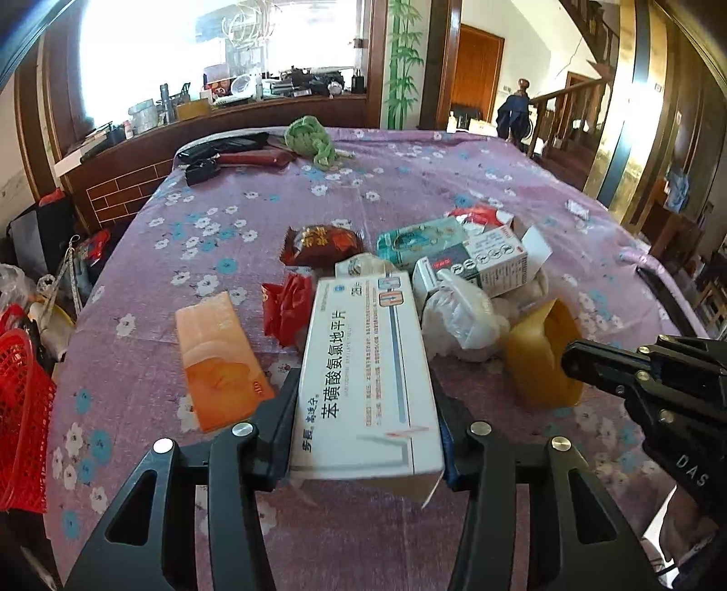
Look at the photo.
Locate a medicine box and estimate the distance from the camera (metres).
(364, 364), 0.107m
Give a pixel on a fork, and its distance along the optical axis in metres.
I can't spot any fork.
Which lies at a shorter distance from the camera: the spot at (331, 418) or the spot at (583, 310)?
The spot at (331, 418).
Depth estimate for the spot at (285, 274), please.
Approximately 0.237m.
